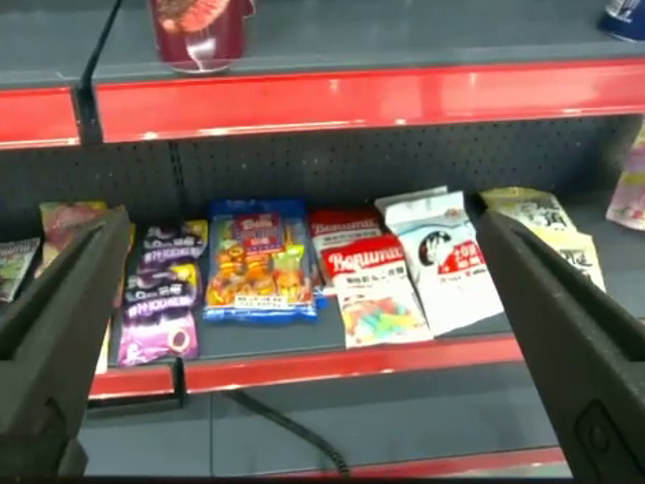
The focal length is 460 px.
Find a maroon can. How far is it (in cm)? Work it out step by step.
Location: (198, 15)
Edges: (156, 31), (244, 31)
Apparent size = 244 - 156 = 88 px
Actual size ~ 6.1 cm
Depth = focal length * actual size / apparent size = 460 * 6.1 / 88 = 31.9 cm
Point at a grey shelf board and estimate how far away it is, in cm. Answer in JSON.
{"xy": [318, 29], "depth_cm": 36.2}
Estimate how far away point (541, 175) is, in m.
0.836
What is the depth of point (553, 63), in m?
0.331
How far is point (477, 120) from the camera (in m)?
0.346
